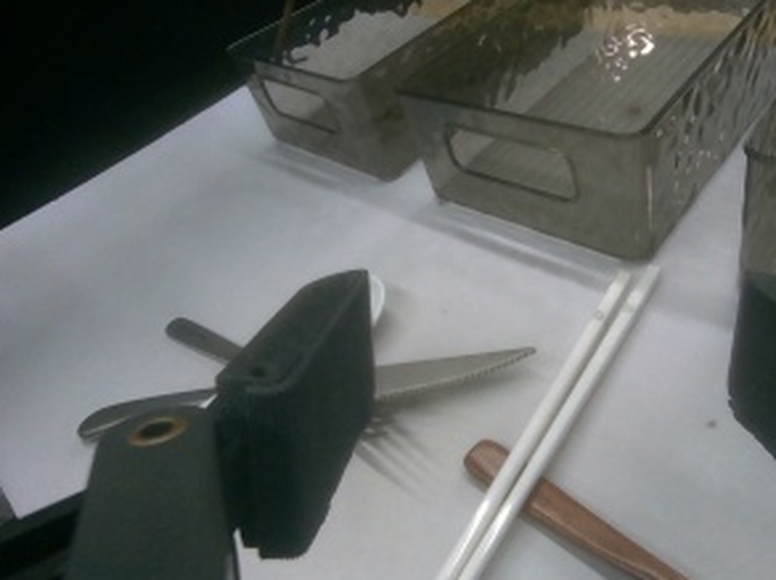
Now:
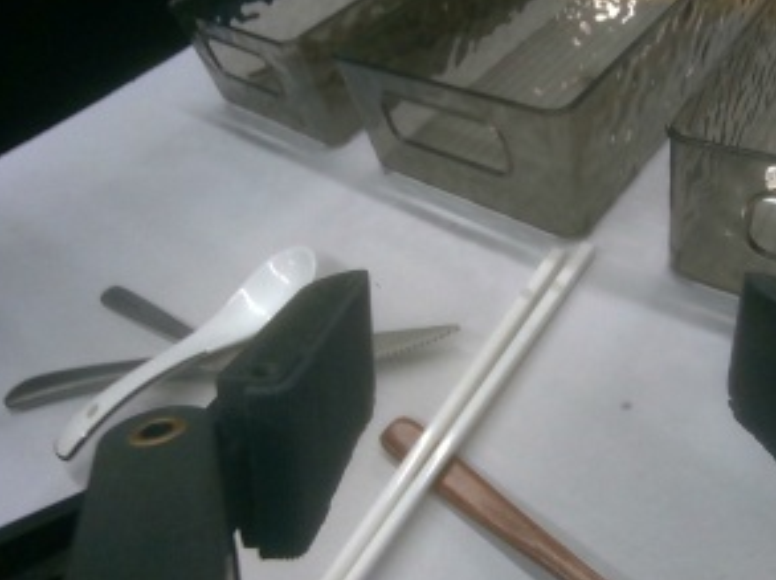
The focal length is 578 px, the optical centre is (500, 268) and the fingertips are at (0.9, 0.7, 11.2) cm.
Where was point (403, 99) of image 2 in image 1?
[465, 129]
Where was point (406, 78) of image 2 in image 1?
[470, 108]
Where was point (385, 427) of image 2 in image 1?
[467, 451]
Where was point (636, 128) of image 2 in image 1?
[696, 154]
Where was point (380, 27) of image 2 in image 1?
[437, 63]
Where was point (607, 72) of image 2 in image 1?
[674, 98]
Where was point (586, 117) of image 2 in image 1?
[655, 142]
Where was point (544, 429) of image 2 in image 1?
[630, 449]
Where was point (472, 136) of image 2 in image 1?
[534, 164]
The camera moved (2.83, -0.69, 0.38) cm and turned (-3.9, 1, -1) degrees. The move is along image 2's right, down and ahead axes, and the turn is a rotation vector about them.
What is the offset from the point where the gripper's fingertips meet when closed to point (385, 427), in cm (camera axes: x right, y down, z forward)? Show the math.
Same point in image 1: (467, 451)
Lens distortion: small
With the camera's turn undone = (467, 451) rotated by (3.9, -1, 1) degrees = (455, 408)
Parallax in x = 455 - 385 = 70 px
Pixels from centre = 455 - 500 = -45 px
Depth = (focal length · move right - pixels from centre · move ahead) / parallax = (578 · 2.83 - (-45) · 0.38) / 70 = (1635.74 - (-17.1)) / 70 = 1652.84 / 70 = 23.6 cm
Right of the camera = (x - centre x) · depth / focal length = (385 - 500) · 23.6 / 578 = -4.7 cm
Down from the camera = (y - centre y) · depth / focal length = (427 - 268) · 23.6 / 578 = 6.5 cm
From the fingertips = (right, down, depth) - fingertips = (-4.7, 6.5, 23.6) - (0.9, 0.7, 11.2) = (-5.6, 5.8, 12.4) cm
Between the fingers? no
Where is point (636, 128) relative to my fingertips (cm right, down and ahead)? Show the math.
Same point in image 1: (696, 154)
Lens distortion: small
With the camera's turn undone = (696, 154) rotated by (3.9, -1, 1) degrees = (690, 117)
Parallax in x = 690 - 636 = 54 px
Pixels from centre = 690 - 500 = 190 px
Depth = (focal length · move right - pixels from centre · move ahead) / parallax = (578 · 2.83 - 190 · 0.38) / 54 = (1635.74 - 72.2) / 54 = 1563.54 / 54 = 29.0 cm
Right of the camera = (x - centre x) · depth / focal length = (636 - 500) · 29.0 / 578 = 6.8 cm
Down from the camera = (y - centre y) · depth / focal length = (128 - 268) · 29.0 / 578 = -7.0 cm
From the fingertips = (right, down, depth) - fingertips = (6.8, -7.0, 29.0) - (0.9, 0.7, 11.2) = (5.9, -7.7, 17.8) cm
Between the fingers? no
